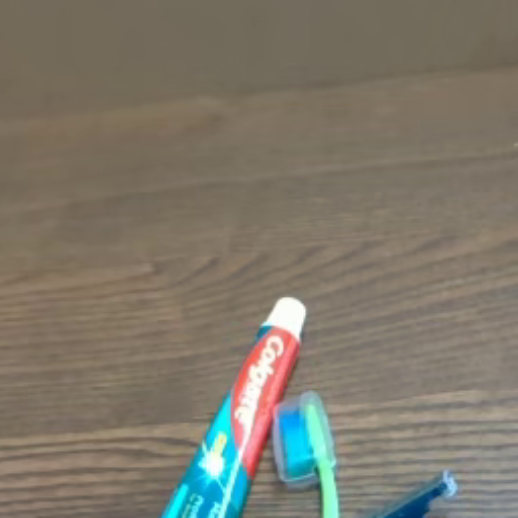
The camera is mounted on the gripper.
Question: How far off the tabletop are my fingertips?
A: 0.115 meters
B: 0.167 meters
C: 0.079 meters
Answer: B

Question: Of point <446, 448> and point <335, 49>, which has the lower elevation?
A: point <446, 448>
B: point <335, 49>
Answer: A

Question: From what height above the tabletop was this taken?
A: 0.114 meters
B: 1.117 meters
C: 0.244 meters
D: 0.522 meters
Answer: C

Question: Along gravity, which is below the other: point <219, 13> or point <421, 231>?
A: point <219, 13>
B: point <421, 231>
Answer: B

